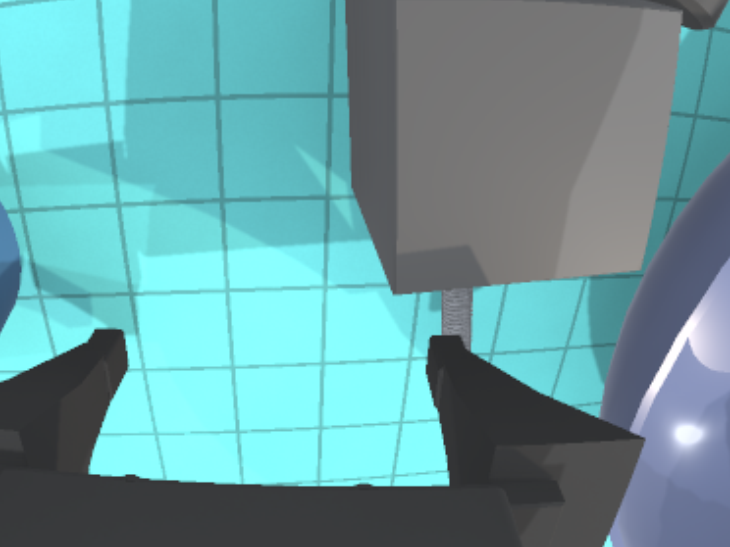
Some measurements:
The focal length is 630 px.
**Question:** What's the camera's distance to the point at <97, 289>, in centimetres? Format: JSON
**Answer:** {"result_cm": 14.4}

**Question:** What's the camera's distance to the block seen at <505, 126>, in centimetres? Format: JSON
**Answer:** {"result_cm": 9.0}

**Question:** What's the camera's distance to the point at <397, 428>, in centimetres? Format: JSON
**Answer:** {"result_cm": 18.3}

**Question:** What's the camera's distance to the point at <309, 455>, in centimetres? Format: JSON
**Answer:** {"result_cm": 18.3}

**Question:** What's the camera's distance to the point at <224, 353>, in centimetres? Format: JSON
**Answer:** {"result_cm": 15.9}

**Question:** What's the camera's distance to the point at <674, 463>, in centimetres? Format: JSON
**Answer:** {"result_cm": 19.1}

